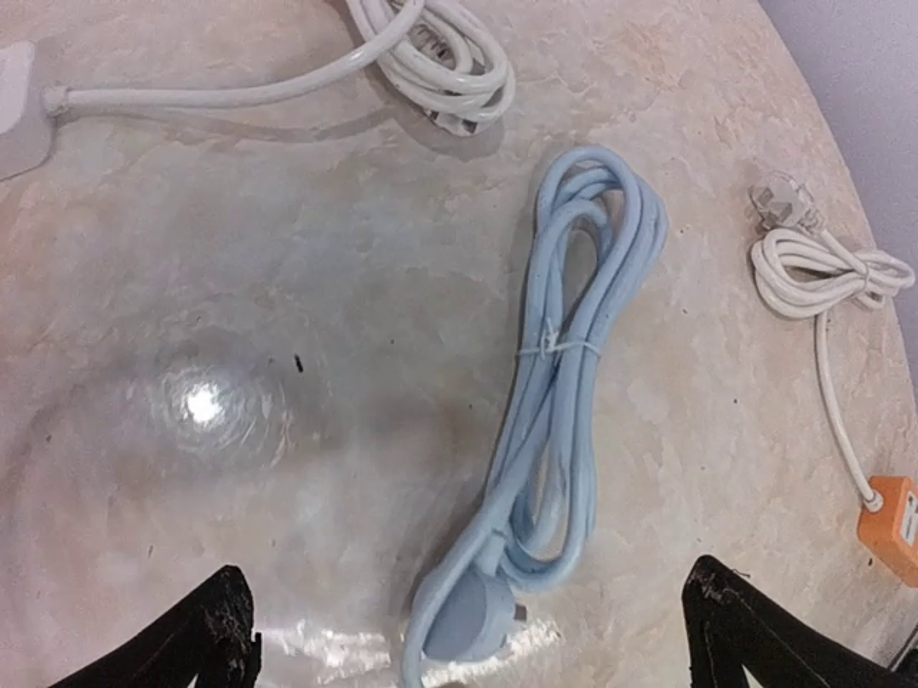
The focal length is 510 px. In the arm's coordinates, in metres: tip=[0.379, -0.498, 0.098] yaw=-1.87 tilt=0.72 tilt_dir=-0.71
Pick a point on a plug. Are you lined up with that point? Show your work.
Plug: at (474, 624)
Where the gripper would land if lowered straight down: (386, 529)
Offset right in the picture ≈ 0.021 m
Offset up in the picture ≈ -0.029 m
Picture right, in the arm's axes = (cos(yaw), sin(yaw)) = (cos(-1.87), sin(-1.87)) = (-0.295, -0.956)
Picture up, in the arm's axes = (-sin(yaw), cos(yaw)) = (0.956, -0.295)
Move = offset right * picture right + offset up * picture up = 0.021 * (-0.295, -0.956) + (-0.029) * (0.956, -0.295) = (-0.034, -0.012) m
Goal = tip + move = (0.379, -0.498) + (-0.034, -0.012) = (0.345, -0.510) m
Length of the move = sqrt((-0.034)^2 + (-0.012)^2) = 0.036 m
Lined up (within 0.02 m)? 0.036 >= 0.02, so no
